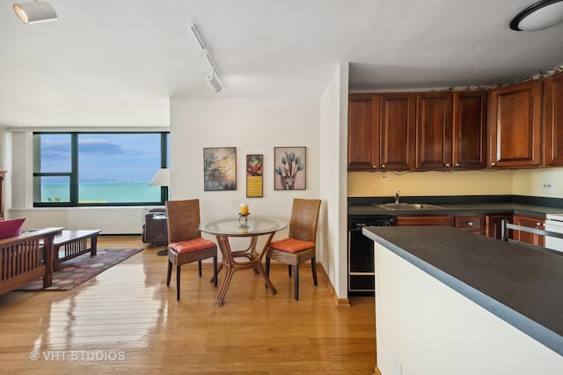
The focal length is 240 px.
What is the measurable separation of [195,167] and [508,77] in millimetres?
3966

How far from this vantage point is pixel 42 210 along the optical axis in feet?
16.2

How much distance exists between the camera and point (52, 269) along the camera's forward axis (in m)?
2.75

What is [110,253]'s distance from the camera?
3943 mm

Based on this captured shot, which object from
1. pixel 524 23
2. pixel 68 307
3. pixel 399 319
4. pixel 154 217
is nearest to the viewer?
pixel 399 319

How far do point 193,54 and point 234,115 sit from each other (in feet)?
3.83

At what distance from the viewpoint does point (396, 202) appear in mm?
2984

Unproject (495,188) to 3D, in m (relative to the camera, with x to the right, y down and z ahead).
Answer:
(2.74, 0.02, 3.02)

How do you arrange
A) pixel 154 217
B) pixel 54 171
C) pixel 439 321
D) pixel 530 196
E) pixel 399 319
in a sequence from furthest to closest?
pixel 54 171, pixel 154 217, pixel 530 196, pixel 399 319, pixel 439 321

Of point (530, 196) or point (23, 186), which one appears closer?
point (530, 196)

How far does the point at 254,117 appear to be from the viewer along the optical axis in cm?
332

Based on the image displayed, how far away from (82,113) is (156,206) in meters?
2.15

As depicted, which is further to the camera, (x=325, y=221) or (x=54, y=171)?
(x=54, y=171)

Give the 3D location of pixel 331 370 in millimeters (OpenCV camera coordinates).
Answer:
(331, 1215, 1572)

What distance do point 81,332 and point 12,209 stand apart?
5.00 metres

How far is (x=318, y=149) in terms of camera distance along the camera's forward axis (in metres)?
3.34

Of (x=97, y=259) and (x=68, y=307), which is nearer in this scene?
(x=68, y=307)

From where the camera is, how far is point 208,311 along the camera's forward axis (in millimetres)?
2244

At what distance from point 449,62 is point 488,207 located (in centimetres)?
157

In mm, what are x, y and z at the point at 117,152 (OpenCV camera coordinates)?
(-3768, -798, 5426)

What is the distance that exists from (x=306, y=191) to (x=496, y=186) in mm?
2418

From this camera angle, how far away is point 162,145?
5.23m

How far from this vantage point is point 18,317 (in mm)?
2133
